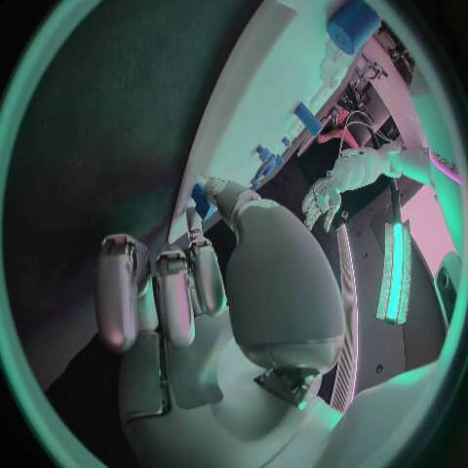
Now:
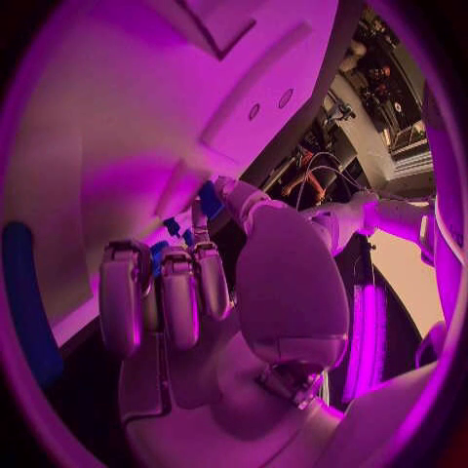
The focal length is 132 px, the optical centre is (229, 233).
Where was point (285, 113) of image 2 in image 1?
[332, 89]
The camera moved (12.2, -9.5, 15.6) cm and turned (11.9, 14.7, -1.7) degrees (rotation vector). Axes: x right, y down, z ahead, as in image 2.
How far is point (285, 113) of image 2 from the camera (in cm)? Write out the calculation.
Same point in image 1: (332, 89)
Lens distortion: too large to triangulate
Estimated depth ≈ 13.9 cm
